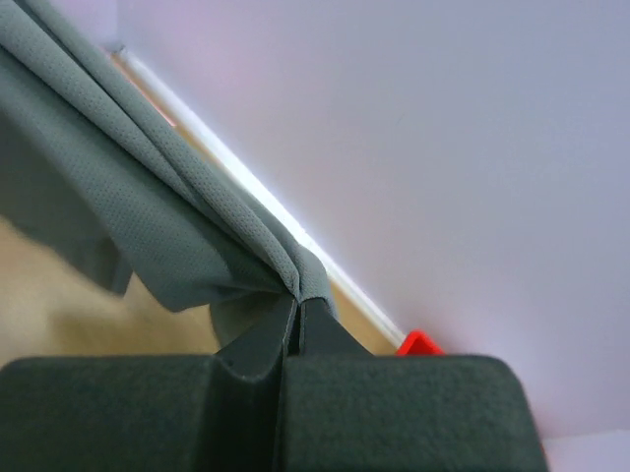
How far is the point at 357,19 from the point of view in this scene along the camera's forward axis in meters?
0.508

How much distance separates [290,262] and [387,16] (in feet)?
1.516

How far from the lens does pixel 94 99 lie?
13.7 centimetres

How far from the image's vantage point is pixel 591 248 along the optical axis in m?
0.463

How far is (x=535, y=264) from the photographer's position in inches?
20.36

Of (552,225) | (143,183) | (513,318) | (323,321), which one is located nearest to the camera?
(323,321)

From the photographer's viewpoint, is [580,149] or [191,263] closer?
[191,263]

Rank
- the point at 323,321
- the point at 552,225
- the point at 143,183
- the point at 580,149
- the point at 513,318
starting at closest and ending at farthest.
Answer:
the point at 323,321, the point at 143,183, the point at 580,149, the point at 552,225, the point at 513,318

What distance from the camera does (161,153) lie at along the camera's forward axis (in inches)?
5.69

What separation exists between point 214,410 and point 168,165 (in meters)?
0.122

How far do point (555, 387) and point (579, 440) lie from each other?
0.309ft

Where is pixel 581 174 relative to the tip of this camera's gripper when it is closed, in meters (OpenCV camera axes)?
(0.304, -0.092, 0.284)

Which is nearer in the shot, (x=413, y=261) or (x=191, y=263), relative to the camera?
(x=191, y=263)

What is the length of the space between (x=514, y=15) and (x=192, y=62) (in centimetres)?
59.2

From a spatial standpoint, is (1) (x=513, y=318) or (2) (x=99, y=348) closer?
(2) (x=99, y=348)

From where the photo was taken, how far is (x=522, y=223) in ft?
1.647

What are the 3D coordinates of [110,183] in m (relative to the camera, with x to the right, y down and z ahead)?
(-0.076, -0.020, 0.141)

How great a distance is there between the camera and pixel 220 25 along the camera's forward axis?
26.22 inches

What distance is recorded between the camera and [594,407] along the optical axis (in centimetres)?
56.6

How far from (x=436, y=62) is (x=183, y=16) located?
0.505 meters

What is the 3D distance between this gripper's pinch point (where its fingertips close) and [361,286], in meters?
0.626

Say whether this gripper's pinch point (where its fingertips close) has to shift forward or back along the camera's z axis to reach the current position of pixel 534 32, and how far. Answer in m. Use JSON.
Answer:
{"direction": "forward", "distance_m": 0.251}

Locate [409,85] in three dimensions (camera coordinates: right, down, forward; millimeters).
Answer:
(121, -203, 509)

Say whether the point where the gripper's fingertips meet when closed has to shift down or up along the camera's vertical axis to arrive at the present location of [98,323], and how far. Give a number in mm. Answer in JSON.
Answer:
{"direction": "down", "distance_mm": 105}

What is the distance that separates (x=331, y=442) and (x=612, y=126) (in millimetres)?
493

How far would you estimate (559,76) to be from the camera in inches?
15.88

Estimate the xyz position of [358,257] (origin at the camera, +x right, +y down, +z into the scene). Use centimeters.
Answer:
(7.7, 3.6, 72.8)
